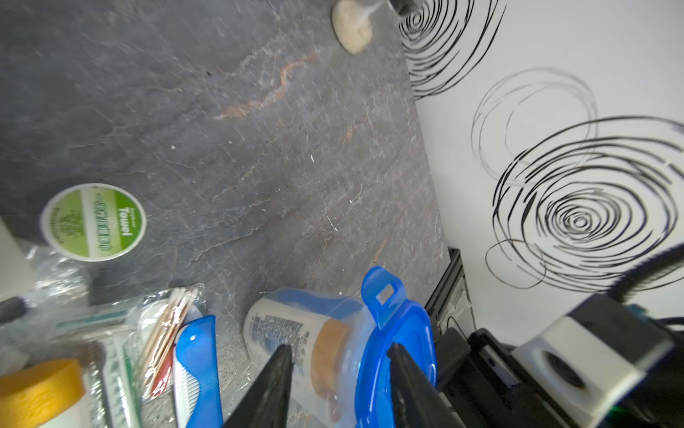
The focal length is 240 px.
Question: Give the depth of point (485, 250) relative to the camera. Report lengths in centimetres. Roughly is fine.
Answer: Roughly 59 cm.

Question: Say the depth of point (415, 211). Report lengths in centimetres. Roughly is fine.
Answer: Roughly 48 cm.

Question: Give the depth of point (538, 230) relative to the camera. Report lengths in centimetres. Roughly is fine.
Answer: Roughly 51 cm.

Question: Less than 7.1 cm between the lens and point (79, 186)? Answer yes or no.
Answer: No.

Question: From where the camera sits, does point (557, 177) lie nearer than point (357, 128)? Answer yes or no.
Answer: No.

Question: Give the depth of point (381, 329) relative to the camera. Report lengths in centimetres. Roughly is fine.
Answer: Roughly 12 cm.

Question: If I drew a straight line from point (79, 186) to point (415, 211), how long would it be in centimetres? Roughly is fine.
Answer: Roughly 46 cm.

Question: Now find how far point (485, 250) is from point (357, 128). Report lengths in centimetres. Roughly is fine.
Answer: Roughly 45 cm.

